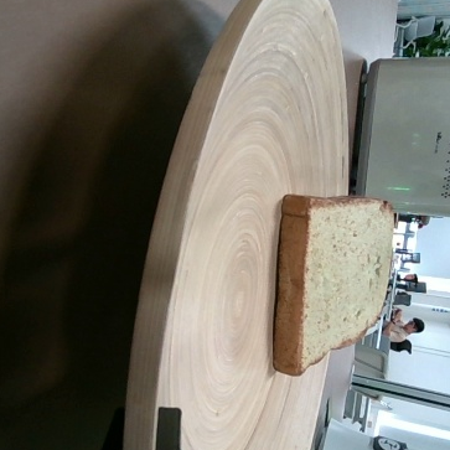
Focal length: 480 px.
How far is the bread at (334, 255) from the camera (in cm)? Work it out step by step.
Real span: about 10.6 cm
Edges: (329, 351), (338, 197)
Span in pixels = sqrt((338 - 329)^2 + (351 - 197)^2) = 154 px
Depth = focal length * real span / span in pixels = 480 * 10.6 / 154 = 33.0 cm
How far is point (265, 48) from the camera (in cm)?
19.6
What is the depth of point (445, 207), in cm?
74.4
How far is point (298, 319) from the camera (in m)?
0.30
